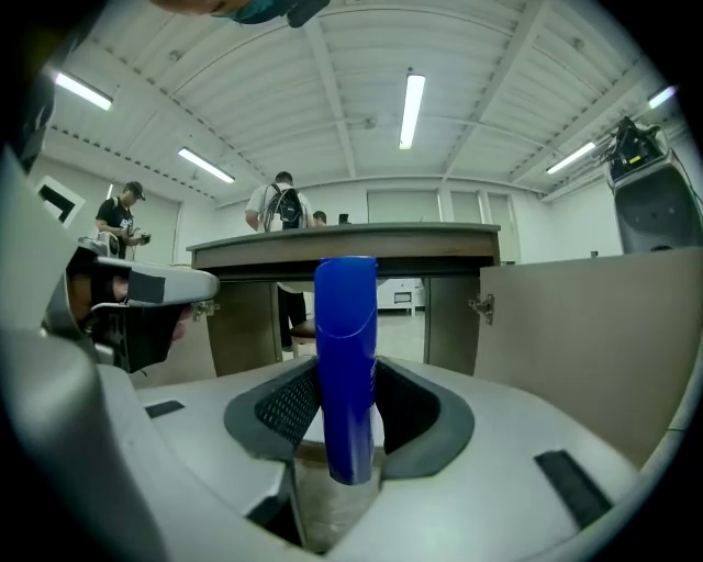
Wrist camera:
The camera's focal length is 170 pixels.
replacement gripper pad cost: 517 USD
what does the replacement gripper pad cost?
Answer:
It costs 517 USD.
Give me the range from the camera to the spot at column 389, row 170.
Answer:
2.804 metres
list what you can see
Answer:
A blue object in the gripper, a desk, open cabinet doors, a few people, a backpack and ceiling lights.
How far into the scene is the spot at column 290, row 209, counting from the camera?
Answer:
1.223 metres
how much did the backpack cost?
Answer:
Can't tell the backpack's price from a photo.
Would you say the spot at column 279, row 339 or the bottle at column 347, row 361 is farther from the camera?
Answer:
the spot at column 279, row 339
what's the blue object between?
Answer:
the two gripper jaws
